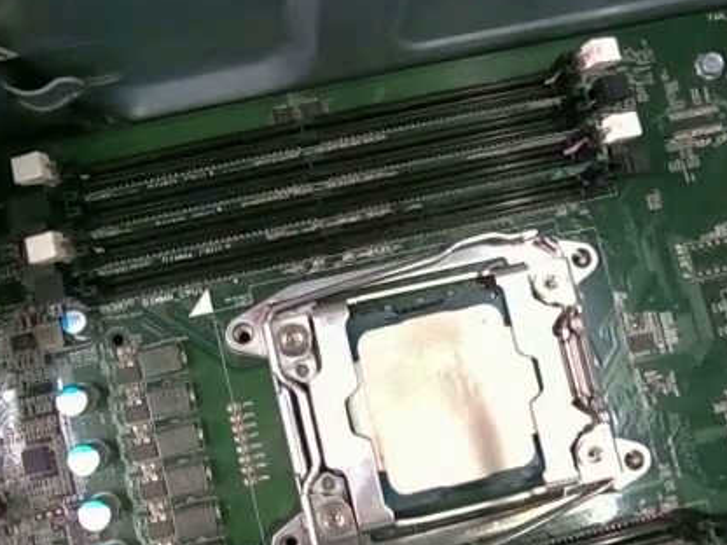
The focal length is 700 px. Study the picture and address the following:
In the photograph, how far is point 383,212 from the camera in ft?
0.624

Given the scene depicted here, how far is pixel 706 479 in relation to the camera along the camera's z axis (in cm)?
18.7

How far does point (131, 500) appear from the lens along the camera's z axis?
0.559ft

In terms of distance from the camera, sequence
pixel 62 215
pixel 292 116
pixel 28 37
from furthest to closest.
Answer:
1. pixel 292 116
2. pixel 62 215
3. pixel 28 37

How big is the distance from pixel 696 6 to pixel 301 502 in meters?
0.178

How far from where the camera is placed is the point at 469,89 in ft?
0.644

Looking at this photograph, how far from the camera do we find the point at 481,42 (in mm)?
198

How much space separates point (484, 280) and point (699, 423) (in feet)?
0.233

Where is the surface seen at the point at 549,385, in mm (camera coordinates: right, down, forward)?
(48, 29, 180)

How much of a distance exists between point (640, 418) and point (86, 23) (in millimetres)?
167

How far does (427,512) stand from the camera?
174mm

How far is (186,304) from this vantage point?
18.1cm

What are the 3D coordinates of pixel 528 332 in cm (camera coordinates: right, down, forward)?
(4.3, 1.6, 18.2)

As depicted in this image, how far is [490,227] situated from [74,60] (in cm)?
11.2

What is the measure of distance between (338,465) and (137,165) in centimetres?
9.4

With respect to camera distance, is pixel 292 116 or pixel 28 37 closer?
pixel 28 37

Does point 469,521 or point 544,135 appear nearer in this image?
point 469,521

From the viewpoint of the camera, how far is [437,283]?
0.600ft

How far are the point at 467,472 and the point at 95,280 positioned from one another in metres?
0.105

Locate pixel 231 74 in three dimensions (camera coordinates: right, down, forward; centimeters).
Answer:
(-3.5, -5.2, 18.6)

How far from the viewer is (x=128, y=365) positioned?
17.6 cm

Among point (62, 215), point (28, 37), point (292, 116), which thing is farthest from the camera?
point (292, 116)

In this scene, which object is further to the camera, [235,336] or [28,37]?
[235,336]
